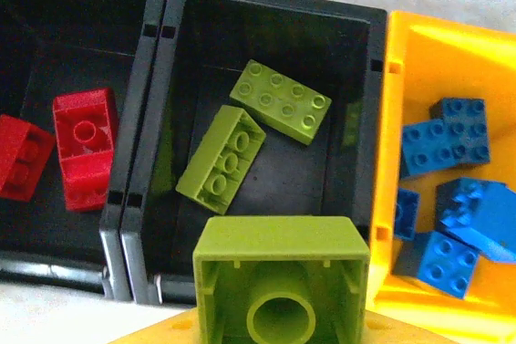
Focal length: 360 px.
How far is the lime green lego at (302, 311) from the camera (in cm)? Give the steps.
Actual span ~ 3.0 cm
Edge pixels: (199, 311), (363, 311)
Span in pixels = 363 - 199 = 164 px
Distance from the camera = focal length * actual span / span in pixels = 360 * 3.0 / 164 = 6.6 cm
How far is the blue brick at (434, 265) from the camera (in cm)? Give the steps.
Actual span ~ 3.1 cm
Edge pixels: (428, 284), (446, 235)
Span in pixels = sqrt((446 - 428)**2 + (284 - 235)**2) = 52 px
Distance from the camera = focal length * actual span / span in pixels = 360 * 3.1 / 52 = 21.5 cm
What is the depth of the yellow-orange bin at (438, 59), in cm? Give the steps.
Actual span ~ 18.1 cm
Edge pixels: (462, 338), (477, 27)
Span in pixels = sqrt((477 - 462)**2 + (338 - 27)**2) = 311 px
Distance from the camera = focal length * actual span / span in pixels = 360 * 18.1 / 311 = 21.0 cm
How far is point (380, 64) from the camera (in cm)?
19.1
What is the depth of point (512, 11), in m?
0.292
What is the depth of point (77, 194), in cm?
22.6
